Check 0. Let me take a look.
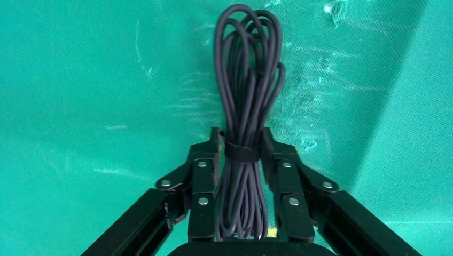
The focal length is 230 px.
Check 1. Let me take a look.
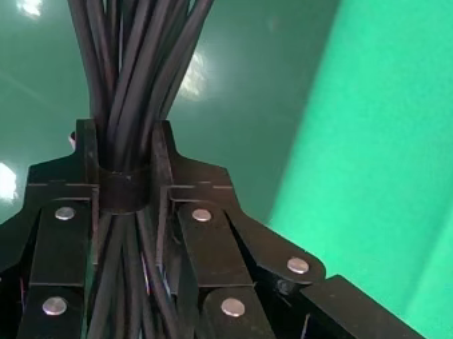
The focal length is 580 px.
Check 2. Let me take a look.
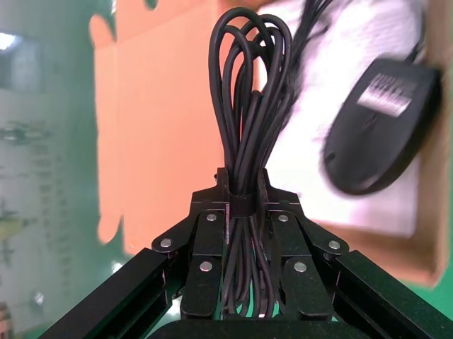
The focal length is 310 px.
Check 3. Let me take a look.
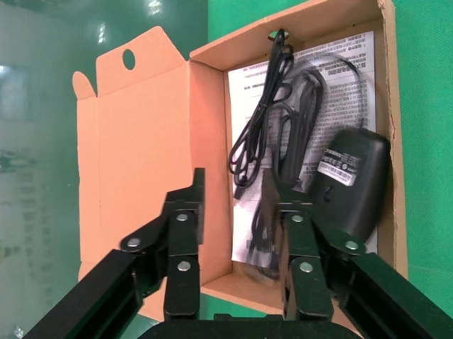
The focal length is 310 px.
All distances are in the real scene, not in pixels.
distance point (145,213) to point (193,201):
229 mm
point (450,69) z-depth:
201 mm
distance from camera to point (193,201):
133 mm
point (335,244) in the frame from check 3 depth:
110 mm
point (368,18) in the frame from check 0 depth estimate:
152 mm
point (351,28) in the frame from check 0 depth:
154 mm
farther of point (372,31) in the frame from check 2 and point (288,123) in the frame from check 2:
Point (288,123) in the frame from check 2
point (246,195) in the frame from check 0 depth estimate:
160 mm
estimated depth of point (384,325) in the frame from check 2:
87 mm
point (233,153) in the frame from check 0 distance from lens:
153 mm
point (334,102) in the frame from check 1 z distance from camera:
447 mm
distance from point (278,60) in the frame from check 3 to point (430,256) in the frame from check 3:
182 mm
